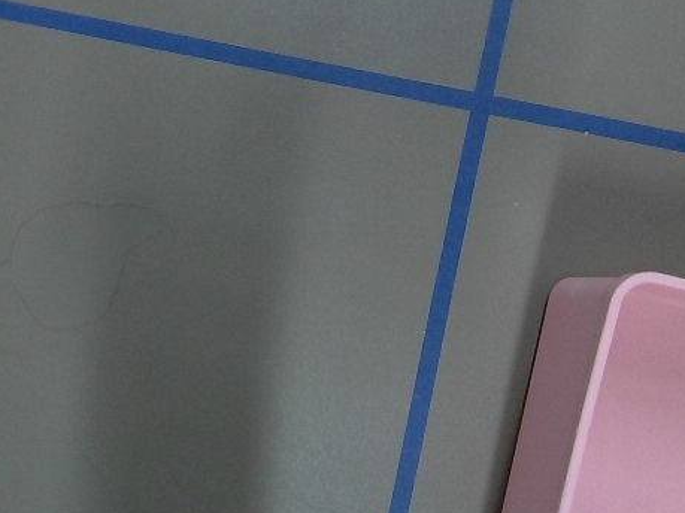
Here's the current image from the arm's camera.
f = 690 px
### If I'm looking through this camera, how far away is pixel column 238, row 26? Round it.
Roughly 35 cm.

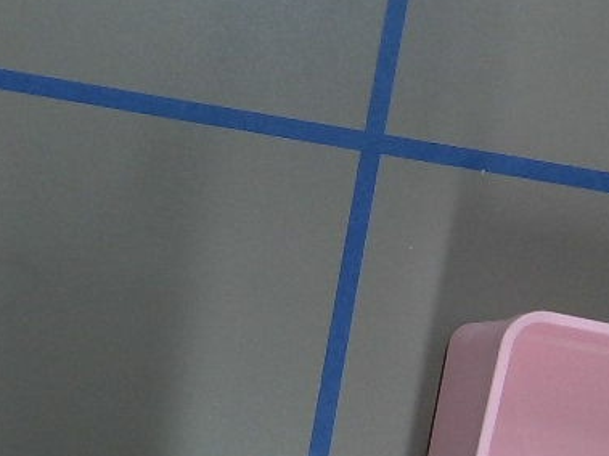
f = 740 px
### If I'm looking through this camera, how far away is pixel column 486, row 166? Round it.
Roughly 38 cm.

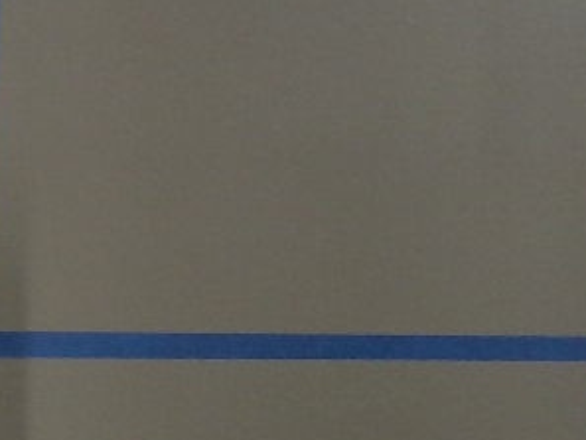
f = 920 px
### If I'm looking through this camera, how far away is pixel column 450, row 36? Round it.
Roughly 30 cm.

